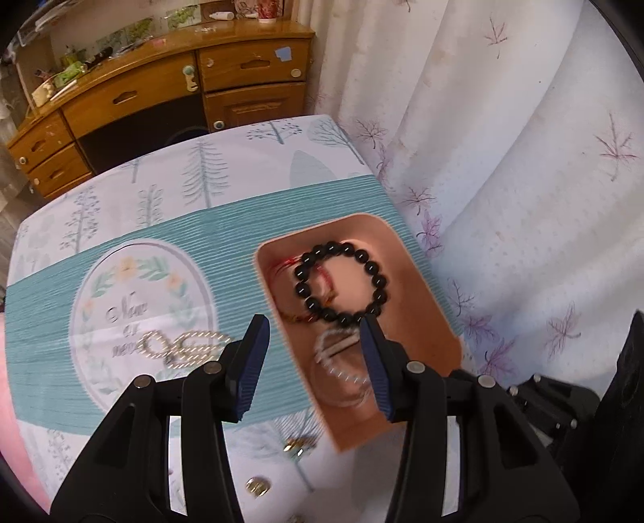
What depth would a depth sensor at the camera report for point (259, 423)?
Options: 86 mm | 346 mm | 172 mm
172 mm
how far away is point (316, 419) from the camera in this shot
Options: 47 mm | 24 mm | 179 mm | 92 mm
179 mm
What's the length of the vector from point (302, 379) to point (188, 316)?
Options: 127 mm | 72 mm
127 mm
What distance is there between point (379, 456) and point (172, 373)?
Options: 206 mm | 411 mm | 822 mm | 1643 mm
206 mm
